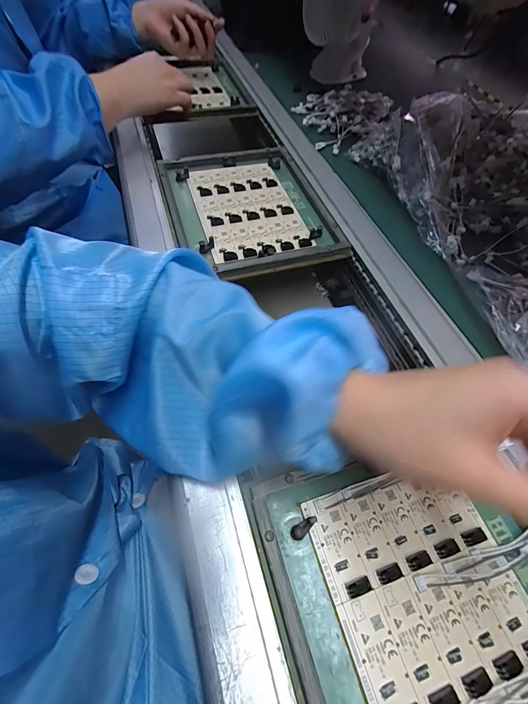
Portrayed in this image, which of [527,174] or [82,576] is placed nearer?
[82,576]

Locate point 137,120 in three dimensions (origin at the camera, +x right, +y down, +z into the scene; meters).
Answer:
(-0.194, -0.355, 0.481)

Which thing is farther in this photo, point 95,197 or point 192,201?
point 95,197

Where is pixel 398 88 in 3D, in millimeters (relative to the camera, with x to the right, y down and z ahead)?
(299, -586, 700)

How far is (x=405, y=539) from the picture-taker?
23.1cm

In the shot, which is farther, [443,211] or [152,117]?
[152,117]

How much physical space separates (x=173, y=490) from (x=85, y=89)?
0.479 m

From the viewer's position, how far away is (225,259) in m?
0.377

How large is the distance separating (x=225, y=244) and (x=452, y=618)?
0.400 m

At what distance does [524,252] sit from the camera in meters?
0.388

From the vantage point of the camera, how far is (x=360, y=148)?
0.487 meters

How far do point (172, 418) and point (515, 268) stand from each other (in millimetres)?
426

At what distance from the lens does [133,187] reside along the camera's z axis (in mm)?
458

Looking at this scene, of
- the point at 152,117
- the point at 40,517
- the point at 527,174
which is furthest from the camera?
the point at 152,117

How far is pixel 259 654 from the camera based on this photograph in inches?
7.52

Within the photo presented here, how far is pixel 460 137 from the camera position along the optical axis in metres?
0.437

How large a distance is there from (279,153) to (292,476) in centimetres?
46.9

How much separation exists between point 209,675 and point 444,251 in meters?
0.450

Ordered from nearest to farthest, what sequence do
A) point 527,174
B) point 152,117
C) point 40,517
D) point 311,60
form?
point 40,517 → point 527,174 → point 152,117 → point 311,60

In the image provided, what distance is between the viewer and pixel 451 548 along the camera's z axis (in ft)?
0.751

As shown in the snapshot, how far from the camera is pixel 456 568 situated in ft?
0.729

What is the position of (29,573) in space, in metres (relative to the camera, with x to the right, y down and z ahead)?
(-0.161, 0.153, 0.216)

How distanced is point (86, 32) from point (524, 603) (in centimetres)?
103.5
